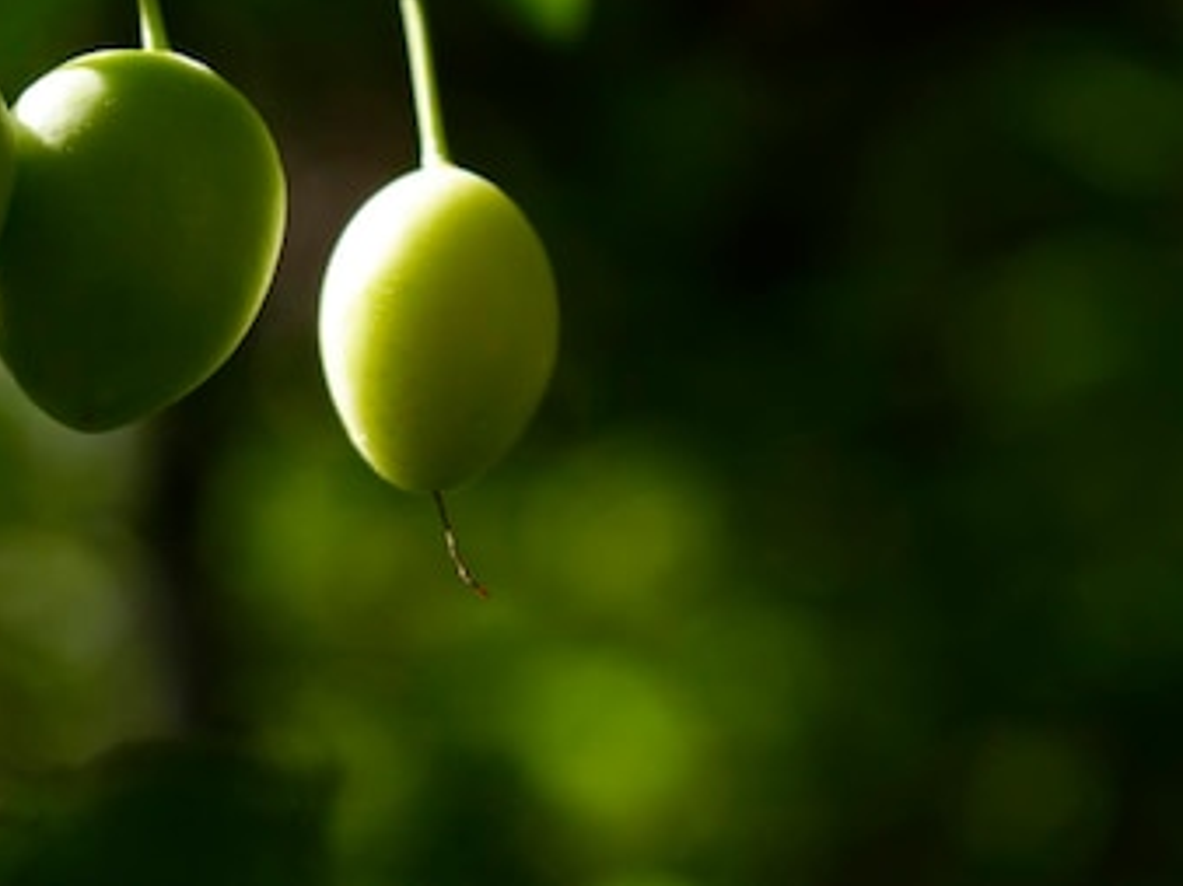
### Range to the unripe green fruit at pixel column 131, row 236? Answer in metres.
It's roughly 0.192 meters from the lens.

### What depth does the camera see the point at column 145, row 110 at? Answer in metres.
Somewhere near 0.195 meters.

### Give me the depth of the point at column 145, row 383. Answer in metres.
About 0.194 meters.

